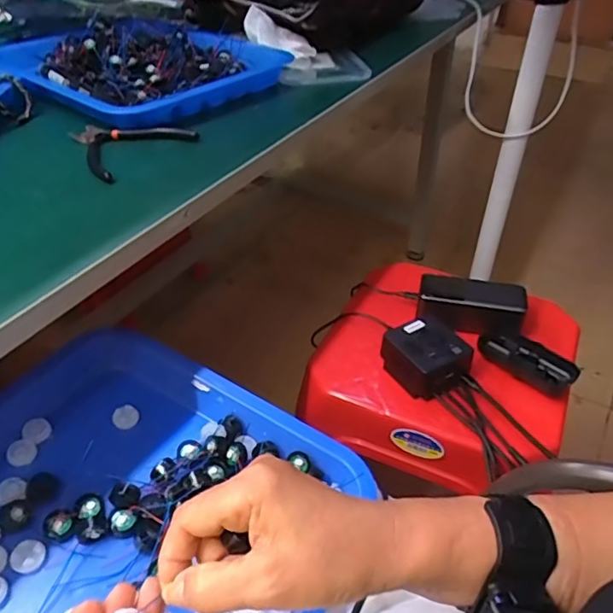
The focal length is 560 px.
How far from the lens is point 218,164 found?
1.805 feet

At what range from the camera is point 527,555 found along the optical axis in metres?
0.29

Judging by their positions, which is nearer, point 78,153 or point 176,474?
point 176,474

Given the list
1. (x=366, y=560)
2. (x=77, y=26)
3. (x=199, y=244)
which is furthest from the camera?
(x=199, y=244)

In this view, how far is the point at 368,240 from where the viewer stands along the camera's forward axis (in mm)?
1630

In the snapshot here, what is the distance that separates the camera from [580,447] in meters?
1.22

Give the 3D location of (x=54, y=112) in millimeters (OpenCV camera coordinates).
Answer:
(-275, -212, 613)

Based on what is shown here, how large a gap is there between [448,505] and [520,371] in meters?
0.37

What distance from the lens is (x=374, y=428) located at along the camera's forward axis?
0.64m

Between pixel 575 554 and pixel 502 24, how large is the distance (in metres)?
1.70

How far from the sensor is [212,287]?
1.57m

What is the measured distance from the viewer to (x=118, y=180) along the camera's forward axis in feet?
1.60

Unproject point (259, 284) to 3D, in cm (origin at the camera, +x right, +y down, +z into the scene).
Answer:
(-13.5, -6.2, 159.7)

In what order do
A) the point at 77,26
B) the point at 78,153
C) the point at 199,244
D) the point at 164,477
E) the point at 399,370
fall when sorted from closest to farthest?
the point at 164,477
the point at 78,153
the point at 399,370
the point at 77,26
the point at 199,244

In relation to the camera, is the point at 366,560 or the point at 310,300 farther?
the point at 310,300

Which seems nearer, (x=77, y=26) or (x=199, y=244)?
(x=77, y=26)

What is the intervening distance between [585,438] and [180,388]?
1.03m

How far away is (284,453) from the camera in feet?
1.55

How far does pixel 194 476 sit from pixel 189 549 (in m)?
0.14

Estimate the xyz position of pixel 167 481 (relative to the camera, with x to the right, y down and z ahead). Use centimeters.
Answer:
(-10.7, 13.5, 43.5)

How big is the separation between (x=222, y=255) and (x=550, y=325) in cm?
101.9

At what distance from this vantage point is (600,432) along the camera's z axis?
1.21m

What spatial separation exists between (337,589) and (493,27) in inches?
69.82
